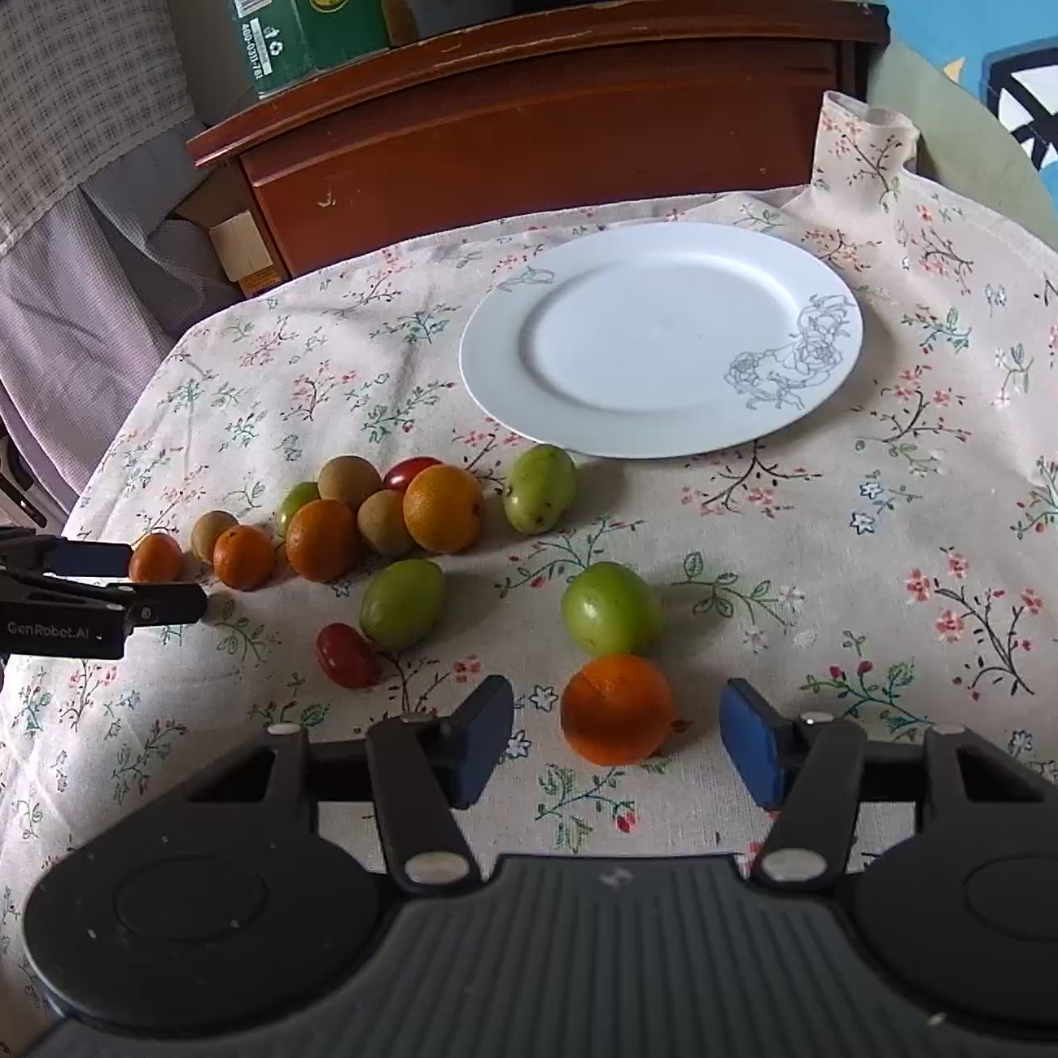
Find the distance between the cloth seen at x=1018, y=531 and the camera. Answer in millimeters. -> around 198 millimeters
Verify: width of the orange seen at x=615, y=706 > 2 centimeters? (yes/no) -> yes
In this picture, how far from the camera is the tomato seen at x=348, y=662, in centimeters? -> around 19.6 centimeters
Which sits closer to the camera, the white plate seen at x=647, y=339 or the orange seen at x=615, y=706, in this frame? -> the orange
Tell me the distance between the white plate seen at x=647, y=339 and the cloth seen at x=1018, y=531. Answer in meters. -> around 0.197 meters
